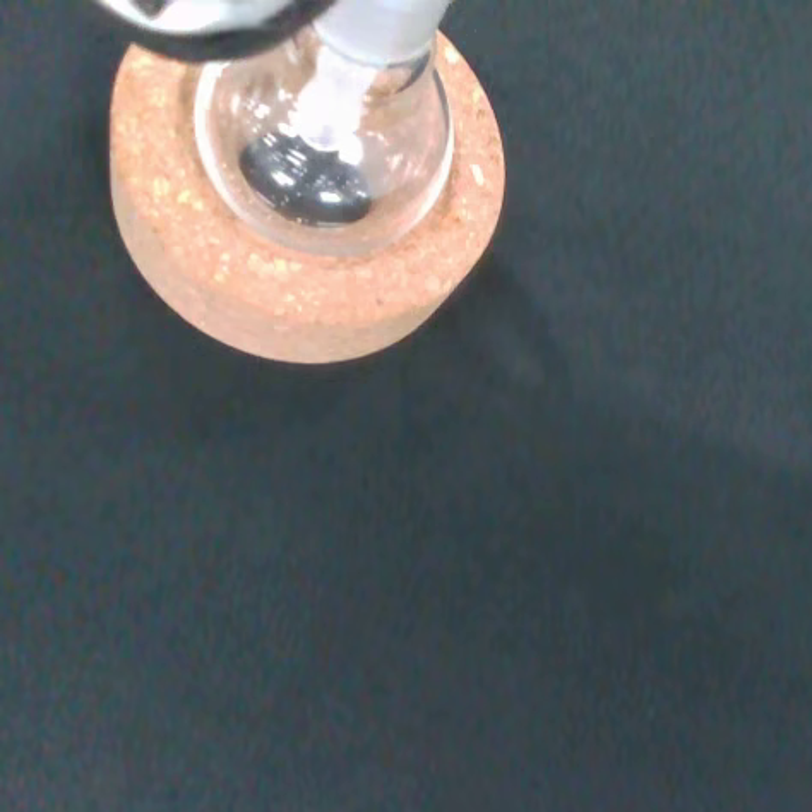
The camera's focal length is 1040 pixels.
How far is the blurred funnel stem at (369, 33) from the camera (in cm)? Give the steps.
Real size ≈ 1.8 cm
Endpoints: (319, 33), (434, 33)
Size in the image = 434 − 319 = 115 px
Depth = focal length × real size / size in the image = 1040 × 1.8 / 115 = 16.3 cm
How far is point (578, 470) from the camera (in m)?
0.250
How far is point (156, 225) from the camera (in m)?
0.195
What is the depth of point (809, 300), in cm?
28.9
